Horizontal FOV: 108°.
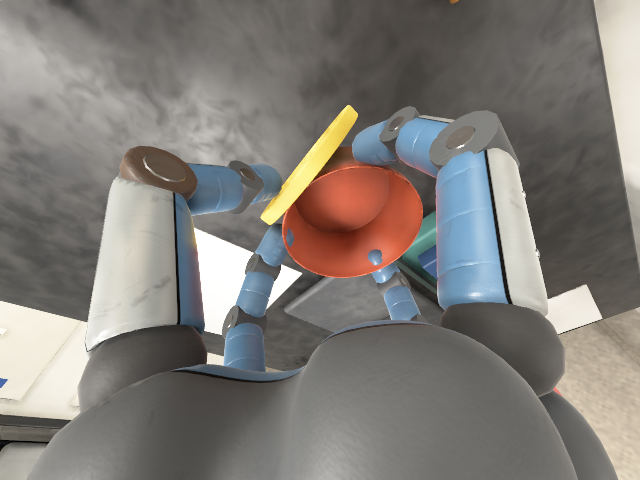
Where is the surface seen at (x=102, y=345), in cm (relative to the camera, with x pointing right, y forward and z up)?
(-4.6, 4.9, -2.2)

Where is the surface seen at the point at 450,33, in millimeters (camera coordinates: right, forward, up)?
(142, 253, 225)

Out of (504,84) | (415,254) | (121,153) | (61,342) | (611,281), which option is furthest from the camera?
(61,342)

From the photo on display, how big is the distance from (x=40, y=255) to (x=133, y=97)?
1.251 ft

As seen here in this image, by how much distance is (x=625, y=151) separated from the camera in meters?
0.499

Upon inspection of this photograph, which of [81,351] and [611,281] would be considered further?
[81,351]

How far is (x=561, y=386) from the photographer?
3.735 feet

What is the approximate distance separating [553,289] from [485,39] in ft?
2.142

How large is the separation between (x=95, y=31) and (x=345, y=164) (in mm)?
311

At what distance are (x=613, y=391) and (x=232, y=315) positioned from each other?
1.724 m

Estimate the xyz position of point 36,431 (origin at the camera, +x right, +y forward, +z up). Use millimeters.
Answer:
(-1433, 1171, -968)

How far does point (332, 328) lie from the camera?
24.36 inches

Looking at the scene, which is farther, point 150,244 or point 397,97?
point 397,97

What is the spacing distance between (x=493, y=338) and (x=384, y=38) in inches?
12.48

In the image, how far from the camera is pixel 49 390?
50.20 inches

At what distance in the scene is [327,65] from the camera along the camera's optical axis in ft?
0.868

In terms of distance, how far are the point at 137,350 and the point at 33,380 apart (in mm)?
2065

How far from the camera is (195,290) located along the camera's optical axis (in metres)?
0.063

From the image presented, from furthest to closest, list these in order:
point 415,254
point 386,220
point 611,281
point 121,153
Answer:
point 611,281, point 415,254, point 121,153, point 386,220

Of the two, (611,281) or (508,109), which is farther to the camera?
(611,281)

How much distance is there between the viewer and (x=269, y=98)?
0.927 ft

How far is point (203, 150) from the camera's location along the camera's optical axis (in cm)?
31.8

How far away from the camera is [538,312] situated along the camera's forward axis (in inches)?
1.96
